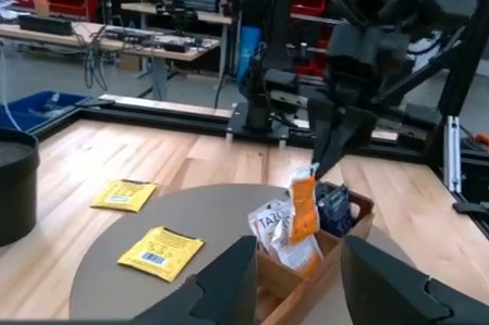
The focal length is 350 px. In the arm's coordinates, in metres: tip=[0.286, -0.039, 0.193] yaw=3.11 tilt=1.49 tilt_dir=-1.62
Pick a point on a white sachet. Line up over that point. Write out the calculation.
White sachet: at (274, 224)
Where the gripper would land: below the picture
Gap right in the picture: about 0.012 m
Gap up in the picture: about 0.214 m
Picture right, in the arm's axes = (cos(yaw), sin(yaw)) = (cos(3.11), sin(3.11)) = (-1.000, 0.032)
Picture up, in the arm's axes = (-sin(yaw), cos(yaw)) = (-0.032, -1.000)
Move = gap right * picture right + gap up * picture up = 0.012 * (-1.000, 0.032) + 0.214 * (-0.032, -1.000) = (-0.019, -0.214) m
Goal = tip + move = (0.286, -0.039) + (-0.019, -0.214) = (0.267, -0.253) m
Distance to move = sqrt((-0.019)^2 + (-0.214)^2) = 0.215 m
Lined up before moving (within 0.02 m)? 0.215 >= 0.02, so no
